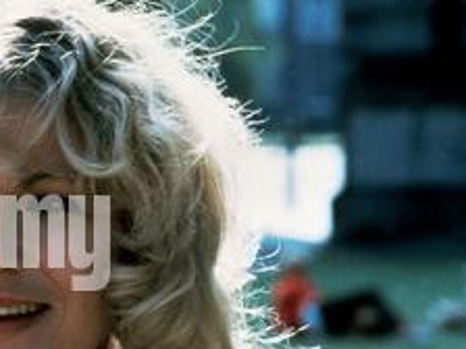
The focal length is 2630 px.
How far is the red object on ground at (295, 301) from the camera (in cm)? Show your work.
Endpoints: (295, 264), (295, 330)
Actual size ≈ 39.4 cm
Size in pixels = 330 − 264 = 66 px
Distance = focal length × actual size ÷ size in pixels = 2630 × 39.4 ÷ 66 = 1570.0 cm
